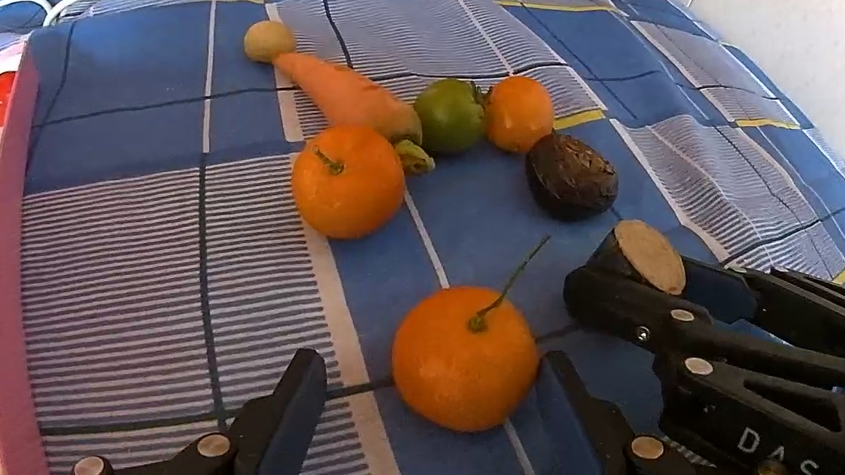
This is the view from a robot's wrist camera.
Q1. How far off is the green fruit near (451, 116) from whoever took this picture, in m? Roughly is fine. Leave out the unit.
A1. 0.18

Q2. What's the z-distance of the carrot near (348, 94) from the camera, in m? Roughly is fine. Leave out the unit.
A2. 0.17

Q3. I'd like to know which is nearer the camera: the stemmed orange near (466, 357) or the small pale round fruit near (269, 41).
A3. stemmed orange

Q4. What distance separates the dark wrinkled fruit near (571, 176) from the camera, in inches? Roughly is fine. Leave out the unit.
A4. 7

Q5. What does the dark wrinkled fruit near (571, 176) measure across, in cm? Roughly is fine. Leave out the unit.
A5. 4

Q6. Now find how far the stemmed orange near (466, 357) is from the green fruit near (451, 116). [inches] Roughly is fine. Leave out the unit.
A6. 4

